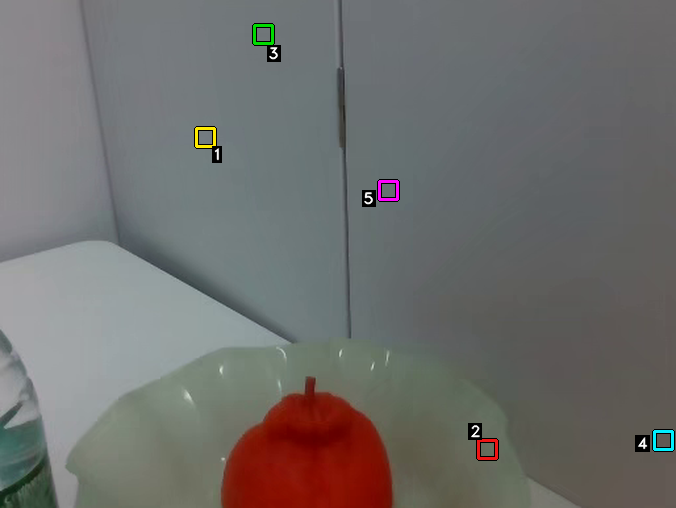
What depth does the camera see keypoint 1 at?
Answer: 640 mm
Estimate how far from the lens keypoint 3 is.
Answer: 536 mm
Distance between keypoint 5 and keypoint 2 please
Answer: 161 mm
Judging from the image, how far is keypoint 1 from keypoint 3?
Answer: 130 mm
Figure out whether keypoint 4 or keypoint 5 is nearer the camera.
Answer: keypoint 4
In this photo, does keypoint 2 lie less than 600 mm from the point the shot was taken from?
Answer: yes
